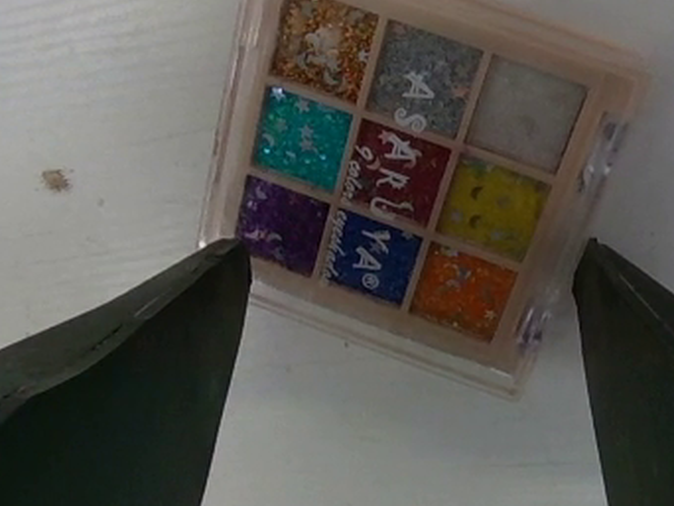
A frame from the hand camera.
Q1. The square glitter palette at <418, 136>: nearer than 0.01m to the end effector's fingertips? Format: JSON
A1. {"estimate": false}

